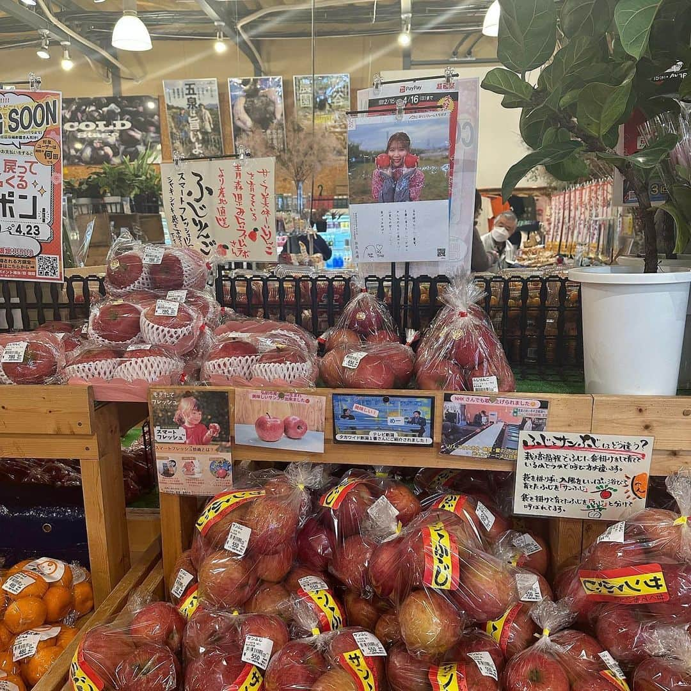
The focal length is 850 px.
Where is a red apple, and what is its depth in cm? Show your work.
Pixel: (158, 625)
Edge pixels: (132, 619), (182, 631)
Size in the image = √((182 − 132)² + (631 − 619)²) = 51 px
Physical size ≈ 8.8 cm
Depth = focal length × physical size ÷ size in the image = 850 × 8.8 ÷ 51 = 146.7 cm
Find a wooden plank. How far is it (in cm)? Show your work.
Pixel: (105, 507)
Edge pixels: (104, 405), (104, 599)
Size in the image = 599 − 405 = 194 px
Physical size ≈ 37.5 cm
Depth = focal length × physical size ÷ size in the image = 850 × 37.5 ÷ 194 = 164.3 cm
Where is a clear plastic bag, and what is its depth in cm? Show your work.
Pixel: (462, 346)
Edge pixels: (455, 277), (466, 389)
Size in the image = √((466 − 455)² + (389 − 277)²) = 113 px
Physical size ≈ 19.9 cm
Depth = focal length × physical size ÷ size in the image = 850 × 19.9 ÷ 113 = 149.7 cm
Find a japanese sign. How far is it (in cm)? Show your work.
Pixel: (459, 155)
Edge pixels: (429, 79), (455, 266)
Size in the image = √((455 − 429)² + (266 − 79)²) = 189 px
Physical size ≈ 40.4 cm
Depth = focal length × physical size ÷ size in the image = 850 × 40.4 ÷ 189 = 181.7 cm
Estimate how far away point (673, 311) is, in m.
1.41
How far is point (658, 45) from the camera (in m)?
1.48
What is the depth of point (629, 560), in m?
1.39
